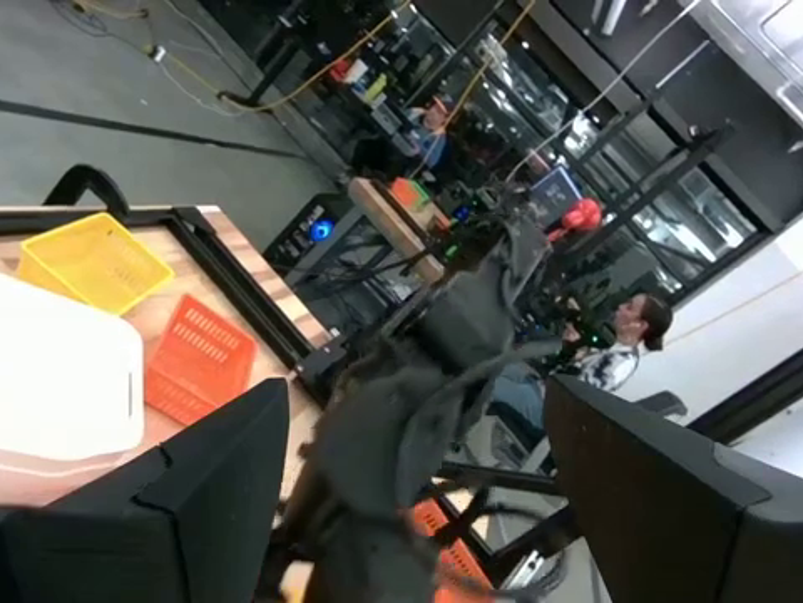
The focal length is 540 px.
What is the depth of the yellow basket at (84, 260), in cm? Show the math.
True size: about 15.3 cm
Opposite edges: (35, 236), (164, 283)
Size in the image = sqrt((164 - 35)^2 + (283 - 236)^2) = 137 px
Distance = focal length * true size / size in the image = 540 * 15.3 / 137 = 60.3 cm
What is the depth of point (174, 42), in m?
4.177
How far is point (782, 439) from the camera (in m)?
4.534
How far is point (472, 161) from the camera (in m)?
4.264
